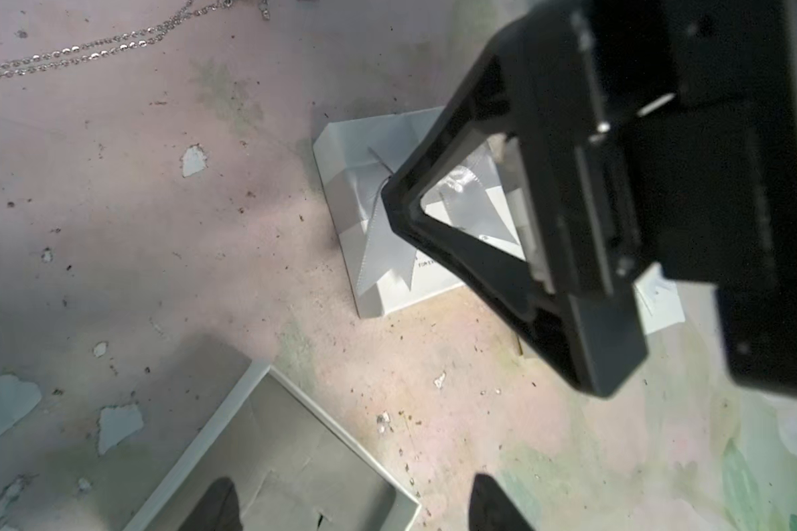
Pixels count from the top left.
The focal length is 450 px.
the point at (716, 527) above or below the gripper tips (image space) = below
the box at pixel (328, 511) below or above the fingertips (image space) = below
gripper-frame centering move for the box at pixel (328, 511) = left by 0.9 cm, then down by 7.5 cm
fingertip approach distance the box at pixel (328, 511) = 4.2 cm
